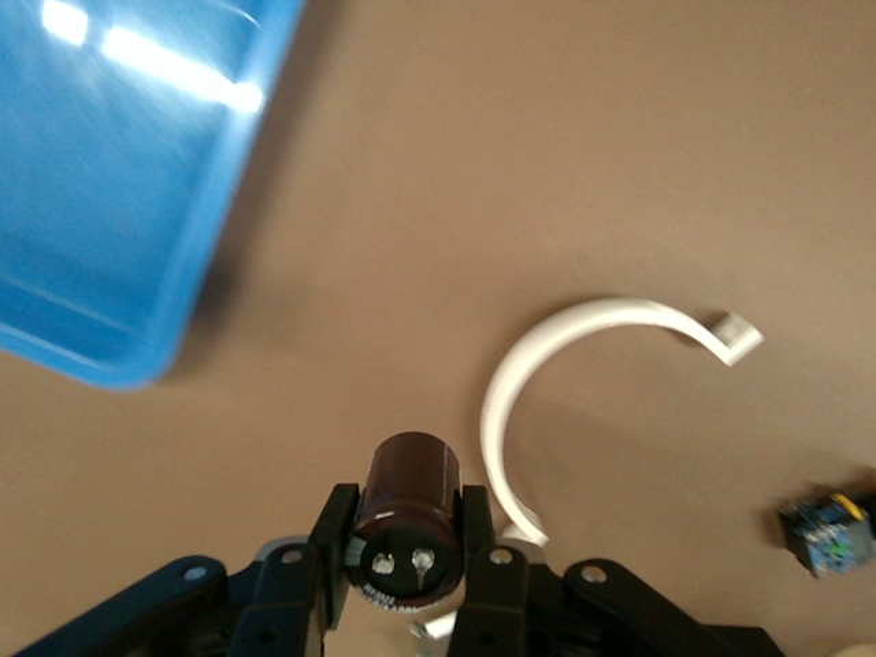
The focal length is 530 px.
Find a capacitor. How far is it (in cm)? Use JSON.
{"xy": [407, 520], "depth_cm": 13.2}
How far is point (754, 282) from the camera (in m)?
0.311
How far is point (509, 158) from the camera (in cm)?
28.9
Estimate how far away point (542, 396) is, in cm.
32.4
